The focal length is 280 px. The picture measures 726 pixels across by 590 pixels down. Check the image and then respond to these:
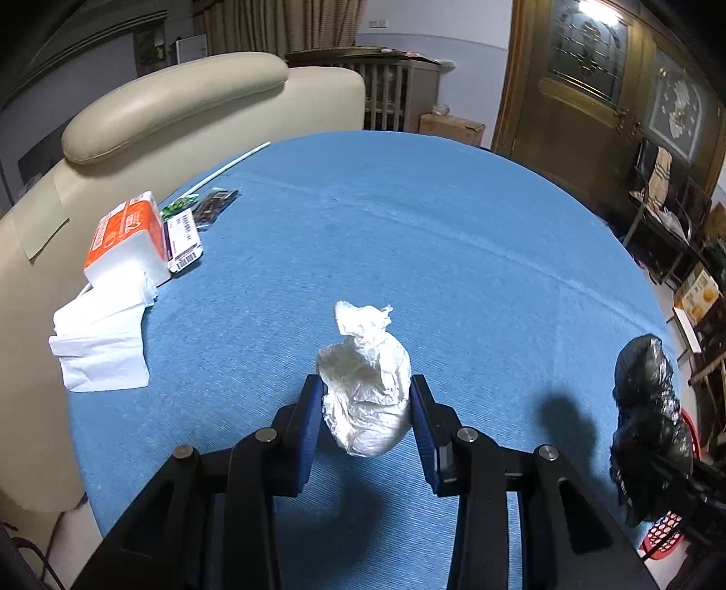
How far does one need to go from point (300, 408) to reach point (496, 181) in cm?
50.1

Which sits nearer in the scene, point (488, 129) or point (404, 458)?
point (404, 458)

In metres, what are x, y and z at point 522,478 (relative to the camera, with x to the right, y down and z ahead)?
(0.046, 0.048, 0.060)

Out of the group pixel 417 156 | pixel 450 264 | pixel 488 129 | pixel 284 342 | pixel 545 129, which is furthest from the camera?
pixel 488 129

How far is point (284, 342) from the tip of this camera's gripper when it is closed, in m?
0.099

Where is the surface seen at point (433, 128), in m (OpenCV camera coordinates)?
(0.542, -1.385, 1.728)

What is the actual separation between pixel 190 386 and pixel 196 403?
0.053 feet

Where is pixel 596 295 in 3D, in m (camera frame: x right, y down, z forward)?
(0.287, -0.020, 0.251)

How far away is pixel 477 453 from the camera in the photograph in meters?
0.065

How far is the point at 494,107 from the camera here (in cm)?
167.5

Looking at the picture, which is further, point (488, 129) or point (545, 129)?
point (488, 129)

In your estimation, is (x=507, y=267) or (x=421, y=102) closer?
(x=507, y=267)

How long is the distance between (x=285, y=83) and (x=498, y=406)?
2.464 feet

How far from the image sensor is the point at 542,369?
0.636ft

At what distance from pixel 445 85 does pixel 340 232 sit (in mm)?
2462

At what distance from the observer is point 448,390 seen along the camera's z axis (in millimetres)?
186

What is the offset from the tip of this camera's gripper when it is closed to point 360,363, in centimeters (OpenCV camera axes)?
(0.0, -1.3, -1.6)

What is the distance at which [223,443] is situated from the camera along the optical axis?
0.157 metres

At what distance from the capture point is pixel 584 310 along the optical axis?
0.775 ft

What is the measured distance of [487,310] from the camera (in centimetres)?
23.2

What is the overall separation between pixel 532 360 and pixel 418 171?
35.6 centimetres

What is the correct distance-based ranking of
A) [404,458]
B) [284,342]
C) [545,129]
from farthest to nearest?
1. [545,129]
2. [284,342]
3. [404,458]

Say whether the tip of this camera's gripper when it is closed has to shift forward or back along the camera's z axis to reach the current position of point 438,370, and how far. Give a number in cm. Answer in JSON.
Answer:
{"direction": "forward", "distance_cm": 6.5}

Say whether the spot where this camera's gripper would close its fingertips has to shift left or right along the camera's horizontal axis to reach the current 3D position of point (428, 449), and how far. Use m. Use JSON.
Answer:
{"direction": "right", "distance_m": 0.021}

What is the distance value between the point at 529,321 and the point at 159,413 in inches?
12.81

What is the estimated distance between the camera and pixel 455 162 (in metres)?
0.463

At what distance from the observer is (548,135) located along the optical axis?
1.592 metres
